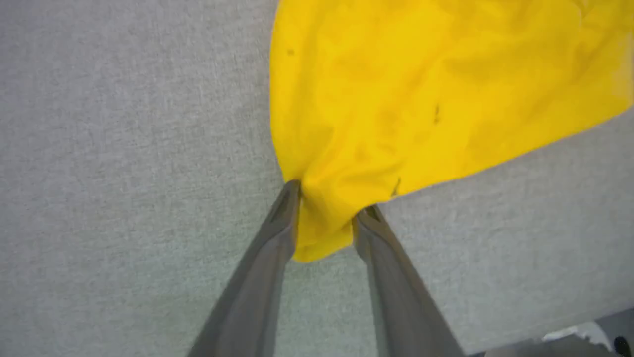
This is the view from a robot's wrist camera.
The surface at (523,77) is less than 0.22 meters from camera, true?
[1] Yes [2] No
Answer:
[1] Yes
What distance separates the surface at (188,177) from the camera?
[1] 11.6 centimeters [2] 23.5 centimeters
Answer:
[1] 11.6 centimeters
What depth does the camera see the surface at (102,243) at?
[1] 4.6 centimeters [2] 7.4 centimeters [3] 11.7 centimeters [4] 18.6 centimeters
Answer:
[3] 11.7 centimeters
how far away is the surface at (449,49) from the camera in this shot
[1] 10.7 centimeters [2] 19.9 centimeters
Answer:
[1] 10.7 centimeters
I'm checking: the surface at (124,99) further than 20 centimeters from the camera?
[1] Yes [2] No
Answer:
[2] No
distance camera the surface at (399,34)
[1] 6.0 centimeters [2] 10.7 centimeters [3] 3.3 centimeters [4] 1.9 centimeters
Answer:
[2] 10.7 centimeters
